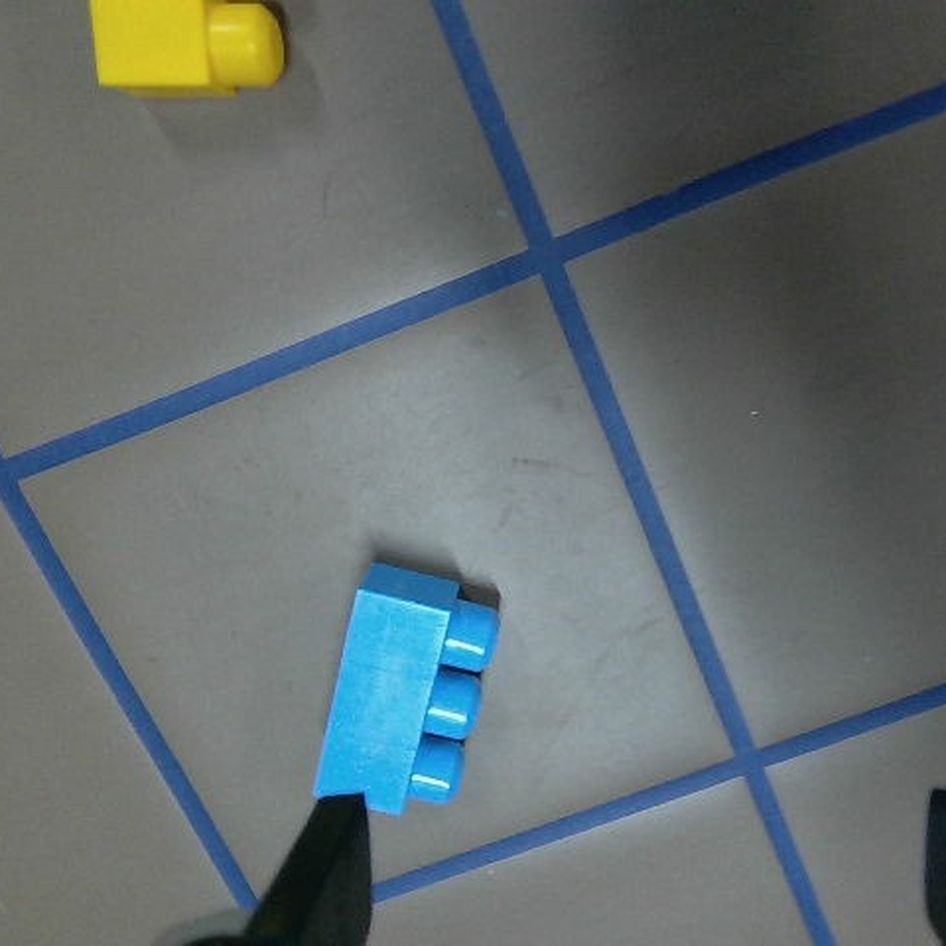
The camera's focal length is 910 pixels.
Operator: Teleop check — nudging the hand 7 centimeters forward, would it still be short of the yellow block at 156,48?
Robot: Yes
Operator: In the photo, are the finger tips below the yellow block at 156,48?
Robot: Yes
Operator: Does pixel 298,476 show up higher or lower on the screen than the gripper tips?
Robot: Higher
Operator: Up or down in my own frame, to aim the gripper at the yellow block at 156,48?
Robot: Up
